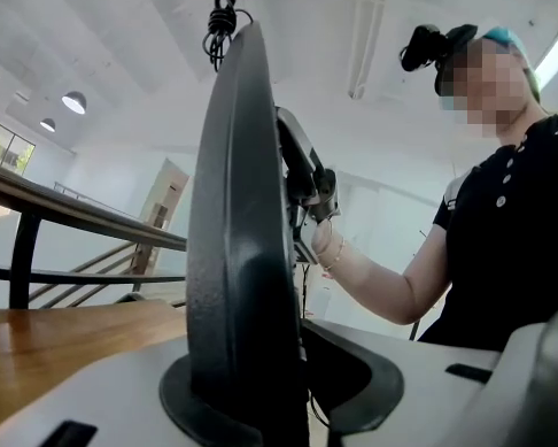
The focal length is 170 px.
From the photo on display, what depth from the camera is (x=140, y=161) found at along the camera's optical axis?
272.3cm

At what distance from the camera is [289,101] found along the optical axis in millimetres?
2257

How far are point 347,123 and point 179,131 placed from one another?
255.6cm

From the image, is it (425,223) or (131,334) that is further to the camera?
(425,223)

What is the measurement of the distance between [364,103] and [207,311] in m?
2.921

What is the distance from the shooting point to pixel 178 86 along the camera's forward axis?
2.582 metres

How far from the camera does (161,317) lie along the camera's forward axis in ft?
1.619

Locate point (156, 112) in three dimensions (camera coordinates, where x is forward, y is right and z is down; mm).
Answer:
(2592, -2298, -2152)

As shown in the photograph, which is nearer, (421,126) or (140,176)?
(421,126)

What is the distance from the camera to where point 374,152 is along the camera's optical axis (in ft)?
6.491

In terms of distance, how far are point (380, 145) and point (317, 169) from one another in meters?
2.377

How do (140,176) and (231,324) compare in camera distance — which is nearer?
(231,324)

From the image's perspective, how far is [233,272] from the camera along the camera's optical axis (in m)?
0.061

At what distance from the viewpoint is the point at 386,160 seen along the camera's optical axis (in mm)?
1942

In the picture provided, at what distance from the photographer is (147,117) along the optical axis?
8.545 feet

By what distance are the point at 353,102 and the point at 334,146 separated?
0.808 m

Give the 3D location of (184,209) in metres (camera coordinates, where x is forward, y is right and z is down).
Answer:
(3.926, -2.308, -0.359)

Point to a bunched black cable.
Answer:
(218, 24)
